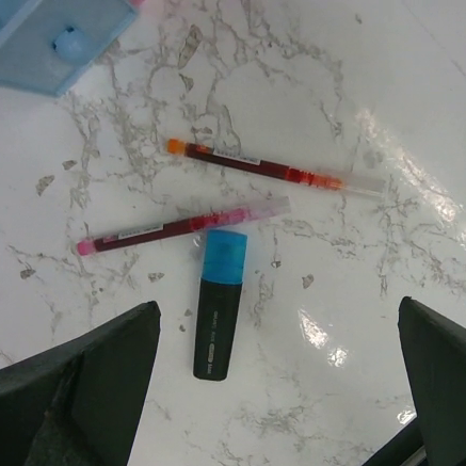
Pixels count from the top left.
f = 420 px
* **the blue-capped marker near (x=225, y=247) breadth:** 26 millimetres
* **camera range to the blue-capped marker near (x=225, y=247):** 269 millimetres
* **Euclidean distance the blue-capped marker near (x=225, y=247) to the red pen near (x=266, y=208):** 36 millimetres
